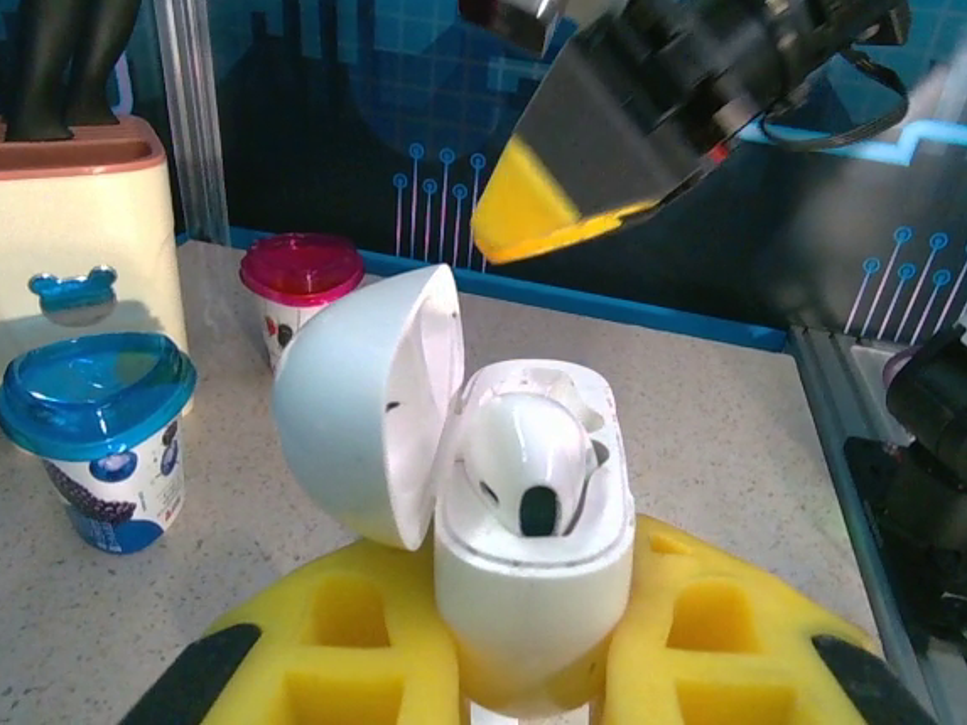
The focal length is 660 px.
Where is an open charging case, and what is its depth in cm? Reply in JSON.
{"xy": [534, 542], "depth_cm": 6.0}
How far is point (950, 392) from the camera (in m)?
0.404
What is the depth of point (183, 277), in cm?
69.7
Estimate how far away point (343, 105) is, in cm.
74.6
